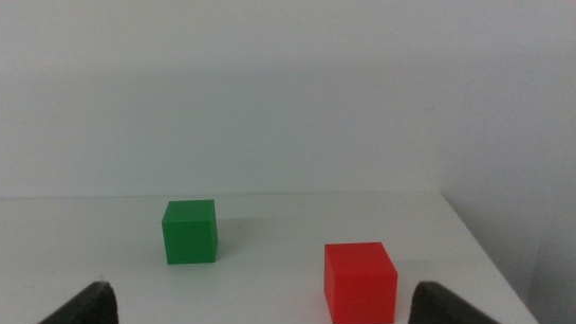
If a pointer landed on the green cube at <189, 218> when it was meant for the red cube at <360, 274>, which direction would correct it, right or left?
right
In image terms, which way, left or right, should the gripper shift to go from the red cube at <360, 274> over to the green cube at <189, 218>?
left
